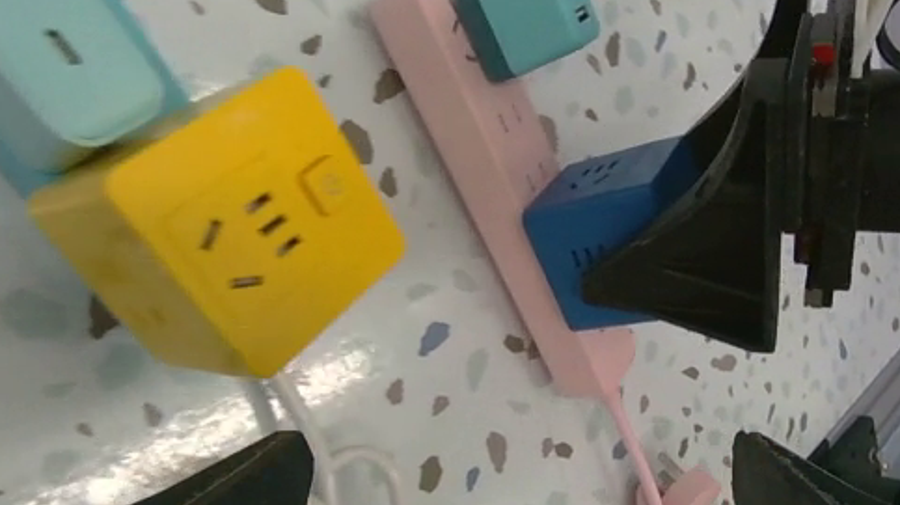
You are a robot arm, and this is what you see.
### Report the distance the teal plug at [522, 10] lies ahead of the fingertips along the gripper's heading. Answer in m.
0.191

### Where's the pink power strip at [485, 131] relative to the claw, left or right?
left

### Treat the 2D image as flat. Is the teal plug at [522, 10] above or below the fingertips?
above

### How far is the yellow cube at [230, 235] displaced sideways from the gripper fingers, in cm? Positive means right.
-6.8

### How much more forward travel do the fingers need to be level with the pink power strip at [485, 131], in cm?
17.4

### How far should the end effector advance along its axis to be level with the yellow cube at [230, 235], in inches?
1.9

